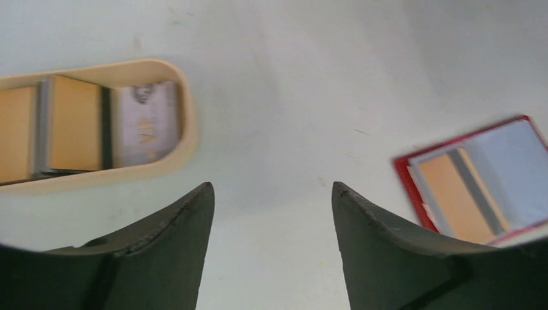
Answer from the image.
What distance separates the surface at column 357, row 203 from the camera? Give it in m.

0.109 meters

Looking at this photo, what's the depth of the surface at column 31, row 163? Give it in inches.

8.9 inches

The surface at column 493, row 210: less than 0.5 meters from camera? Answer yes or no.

Yes

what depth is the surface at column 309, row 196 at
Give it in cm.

26.5 centimeters

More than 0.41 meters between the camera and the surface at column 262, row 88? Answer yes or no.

No

